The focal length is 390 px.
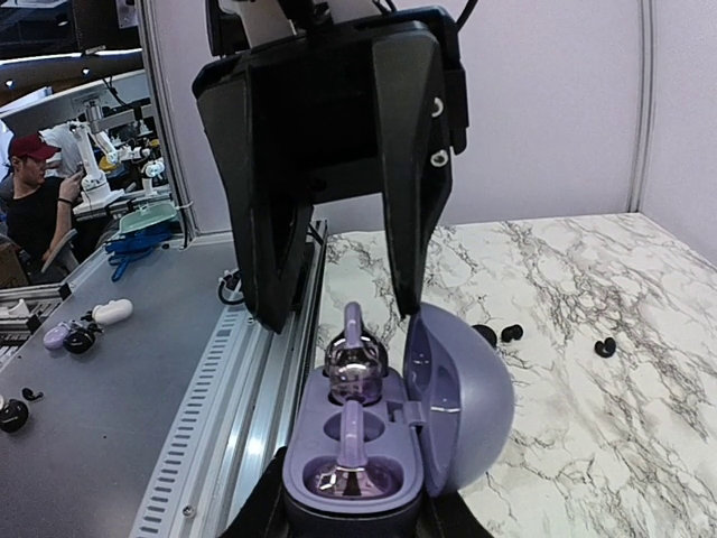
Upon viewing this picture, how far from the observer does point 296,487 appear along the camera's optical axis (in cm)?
6.2

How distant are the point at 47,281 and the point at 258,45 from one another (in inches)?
66.22

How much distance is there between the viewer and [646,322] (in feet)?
1.309

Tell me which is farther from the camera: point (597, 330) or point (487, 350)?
point (597, 330)

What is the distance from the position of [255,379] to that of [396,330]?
0.568 feet

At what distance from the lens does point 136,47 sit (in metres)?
0.714

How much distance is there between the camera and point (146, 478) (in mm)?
292

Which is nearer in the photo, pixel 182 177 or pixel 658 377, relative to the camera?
pixel 658 377

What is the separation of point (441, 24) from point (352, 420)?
127mm

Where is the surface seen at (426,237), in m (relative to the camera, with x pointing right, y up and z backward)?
(0.024, 0.009, -0.116)

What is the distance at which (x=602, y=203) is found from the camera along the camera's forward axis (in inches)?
30.05

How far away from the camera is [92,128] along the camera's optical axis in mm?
729

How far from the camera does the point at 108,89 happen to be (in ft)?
2.318

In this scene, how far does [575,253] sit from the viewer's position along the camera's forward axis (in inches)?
22.50

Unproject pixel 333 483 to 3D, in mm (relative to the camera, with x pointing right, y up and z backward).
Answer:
(-3, -39, -63)

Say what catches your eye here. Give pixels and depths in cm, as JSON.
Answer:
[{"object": "lavender charging case", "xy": [462, 395], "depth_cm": 5.9}, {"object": "marble table", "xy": [583, 281], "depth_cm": 49.9}]

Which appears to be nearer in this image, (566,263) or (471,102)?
(566,263)

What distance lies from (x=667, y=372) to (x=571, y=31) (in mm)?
654
